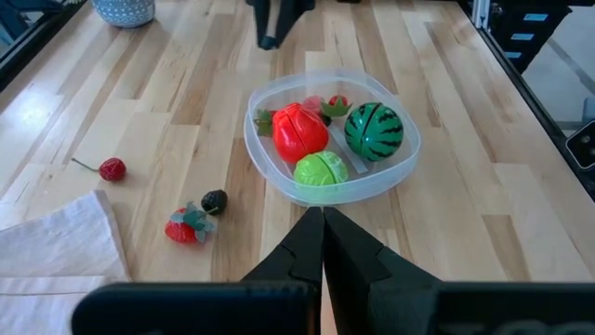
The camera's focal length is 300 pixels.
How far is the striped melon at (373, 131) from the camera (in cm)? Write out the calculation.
Actual size ~ 6.0 cm
Endpoints: (353, 110), (394, 152)
Size in the image = sqrt((394 - 353)**2 + (152 - 110)**2) = 59 px
Depth = focal length * actual size / size in the image = 300 * 6.0 / 59 = 30.5 cm
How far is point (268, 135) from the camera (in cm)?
34.6
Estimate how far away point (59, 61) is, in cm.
44.7
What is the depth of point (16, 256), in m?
0.25
